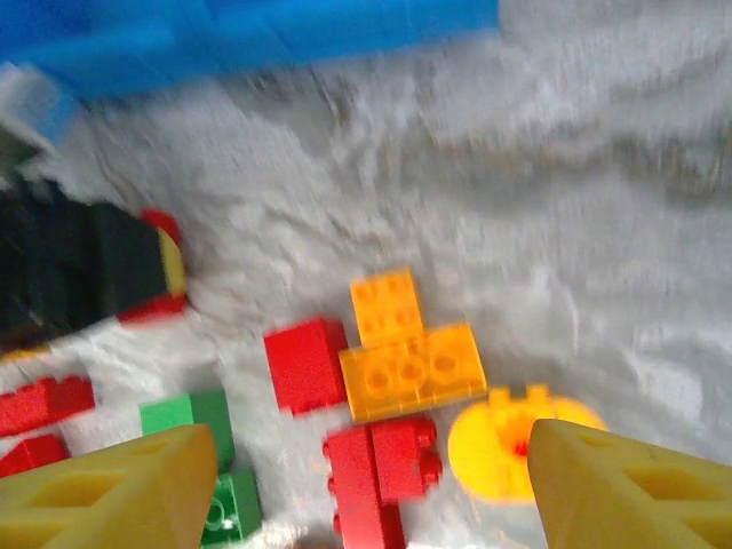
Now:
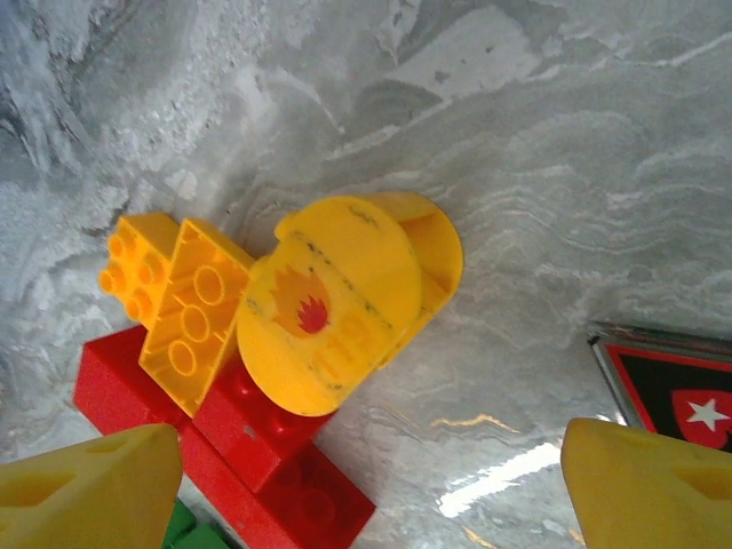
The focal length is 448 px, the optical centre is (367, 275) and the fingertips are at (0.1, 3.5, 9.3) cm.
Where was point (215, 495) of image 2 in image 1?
[342, 480]
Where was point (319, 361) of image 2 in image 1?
[505, 473]
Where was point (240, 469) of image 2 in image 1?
[383, 481]
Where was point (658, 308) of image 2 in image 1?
out of view
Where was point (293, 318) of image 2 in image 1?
[510, 439]
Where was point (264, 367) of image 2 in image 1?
[464, 446]
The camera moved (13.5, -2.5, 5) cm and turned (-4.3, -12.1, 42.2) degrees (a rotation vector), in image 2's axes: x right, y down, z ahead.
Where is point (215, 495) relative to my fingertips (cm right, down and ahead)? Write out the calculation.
In image 1: (342, 480)
Lens distortion: small
Corrected for the turn = (342, 480) rotated by (4.3, 12.1, -42.2) degrees = (564, 381)
Shift in x = 564 − 215 = 349 px
Pixels from centre = 564 − 367 = 197 px
Depth = (focal length × move right − pixels from centre × move ahead) / shift = (448 × 13.5 − 197 × 5) / 349 = (6048 − 985) / 349 = 5063 / 349 = 14.5 cm
Right of the camera = (x − centre x) × depth / focal length = (215 − 367) × 14.5 / 448 = -4.9 cm
Down from the camera = (y − centre y) × depth / focal length = (495 − 275) × 14.5 / 448 = 7.1 cm
From the fingertips = (right, down, depth) − fingertips = (-4.9, 7.1, 14.5) − (0.1, 3.5, 9.3) = (-5.0, 3.6, 5.2) cm
Between the fingers? no
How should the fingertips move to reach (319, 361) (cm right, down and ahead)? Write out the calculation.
In image 1: (505, 473)
Lens distortion: small
Corrected for the turn = (505, 473) rotated by (4.3, 12.1, -42.2) degrees = (705, 266)
Shift in x = 705 − 319 = 386 px
Pixels from centre = 705 − 367 = 338 px
Depth = (focal length × move right − pixels from centre × move ahead) / shift = (448 × 13.5 − 338 × 5) / 386 = (6048 − 1690) / 386 = 4358 / 386 = 11.3 cm
Right of the camera = (x − centre x) × depth / focal length = (319 − 367) × 11.3 / 448 = -1.2 cm
Down from the camera = (y − centre y) × depth / focal length = (361 − 275) × 11.3 / 448 = 2.2 cm
From the fingertips = (right, down, depth) − fingertips = (-1.2, 2.2, 11.3) − (0.1, 3.5, 9.3) = (-1.3, -1.3, 2.0) cm
Between the fingers? no
